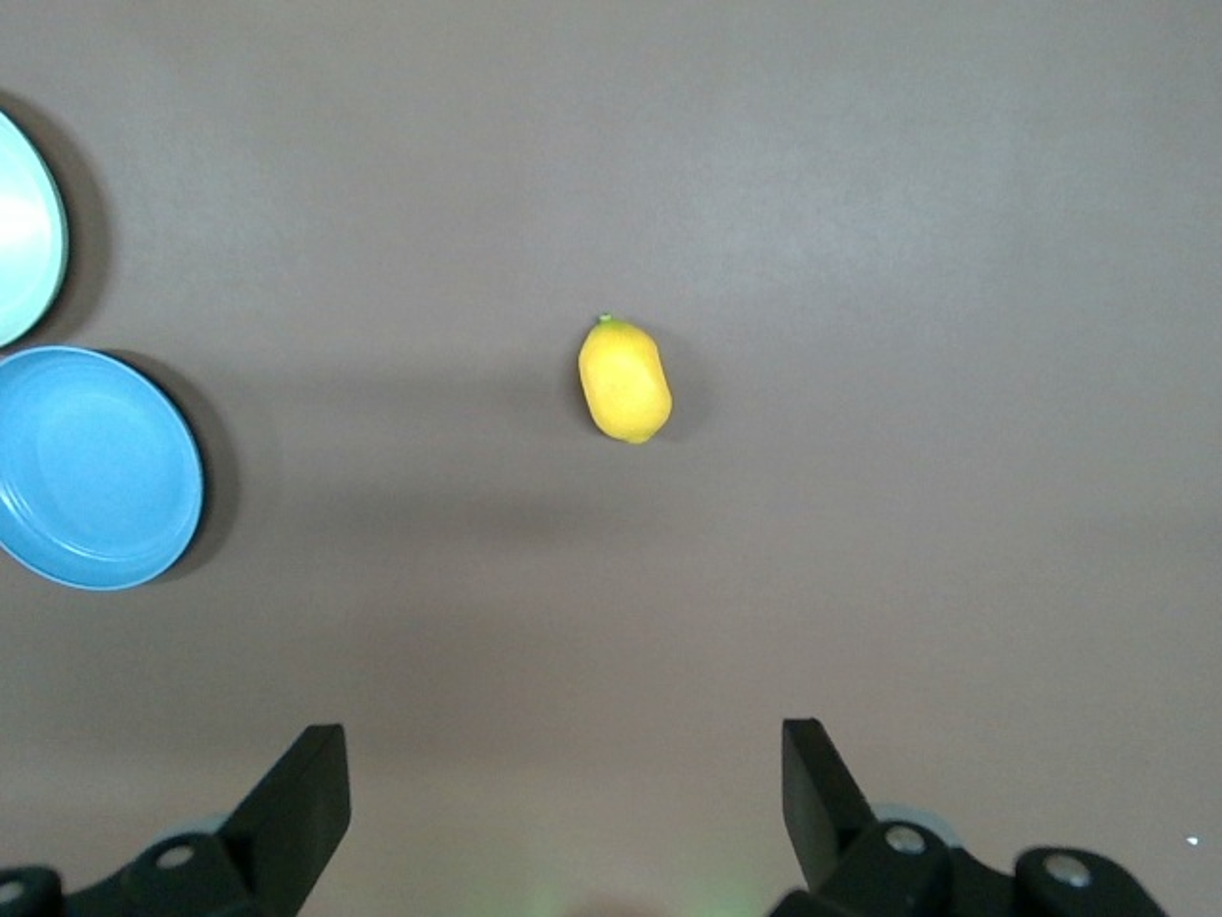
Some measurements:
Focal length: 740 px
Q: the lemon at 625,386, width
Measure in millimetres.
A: 54 millimetres.
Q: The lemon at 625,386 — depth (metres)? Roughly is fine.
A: 0.49 metres.
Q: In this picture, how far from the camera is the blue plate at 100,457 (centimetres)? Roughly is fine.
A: 59 centimetres.
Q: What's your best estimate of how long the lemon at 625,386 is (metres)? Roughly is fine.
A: 0.09 metres.
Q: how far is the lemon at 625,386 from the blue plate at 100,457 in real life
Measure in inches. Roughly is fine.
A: 17 inches.
